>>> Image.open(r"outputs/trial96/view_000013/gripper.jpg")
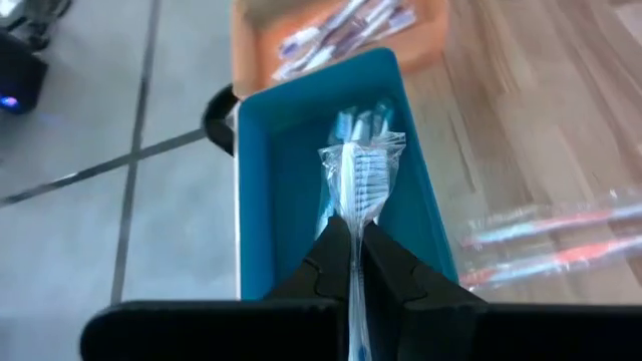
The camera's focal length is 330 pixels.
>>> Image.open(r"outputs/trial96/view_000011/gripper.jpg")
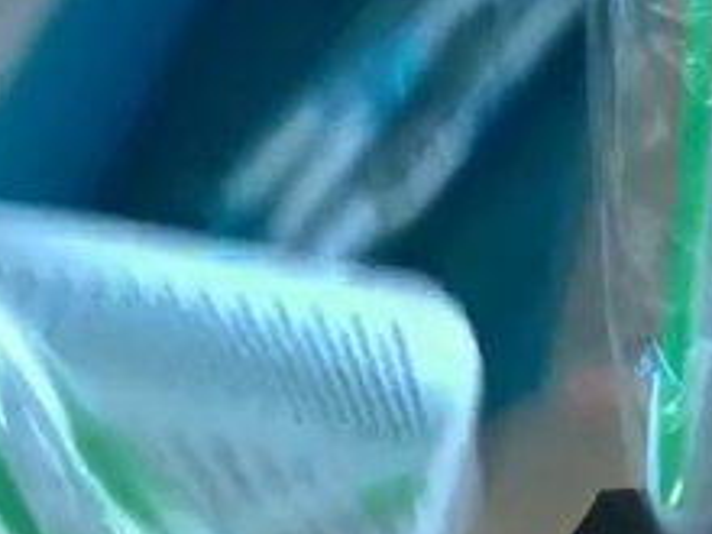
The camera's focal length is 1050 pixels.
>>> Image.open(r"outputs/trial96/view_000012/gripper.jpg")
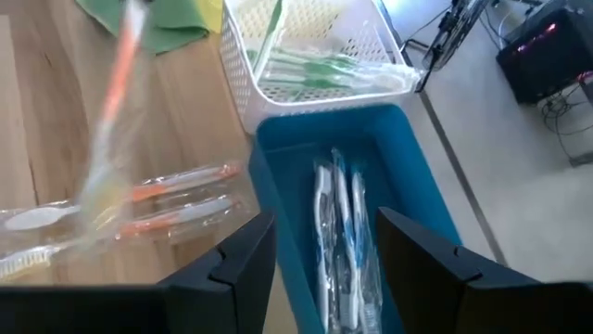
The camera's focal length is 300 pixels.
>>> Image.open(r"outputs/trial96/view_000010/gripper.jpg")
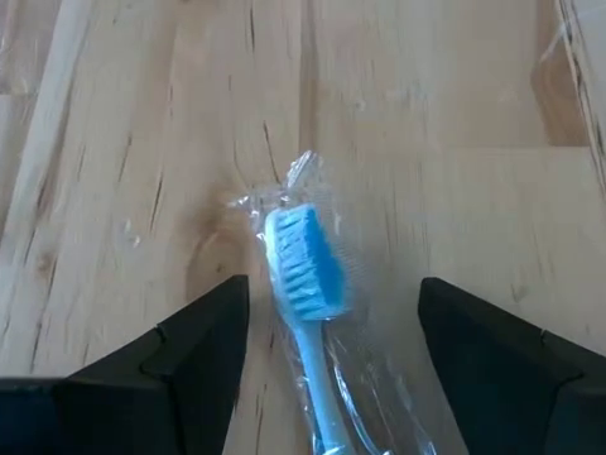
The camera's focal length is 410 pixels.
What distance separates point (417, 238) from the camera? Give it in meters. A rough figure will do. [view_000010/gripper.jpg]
0.1 metres
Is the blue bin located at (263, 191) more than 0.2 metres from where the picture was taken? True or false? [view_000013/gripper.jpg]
true
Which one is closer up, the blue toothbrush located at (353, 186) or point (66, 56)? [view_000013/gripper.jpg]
the blue toothbrush located at (353, 186)
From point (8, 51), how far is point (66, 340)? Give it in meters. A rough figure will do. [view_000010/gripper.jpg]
0.1 metres
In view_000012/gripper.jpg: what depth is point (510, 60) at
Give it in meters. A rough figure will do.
2.3 metres
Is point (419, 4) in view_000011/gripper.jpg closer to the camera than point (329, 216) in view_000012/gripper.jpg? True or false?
false
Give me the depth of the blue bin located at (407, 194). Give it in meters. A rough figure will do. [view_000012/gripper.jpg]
0.4 metres
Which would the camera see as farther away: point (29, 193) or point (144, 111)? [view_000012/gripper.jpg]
point (144, 111)
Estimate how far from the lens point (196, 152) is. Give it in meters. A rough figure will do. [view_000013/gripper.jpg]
1.7 metres
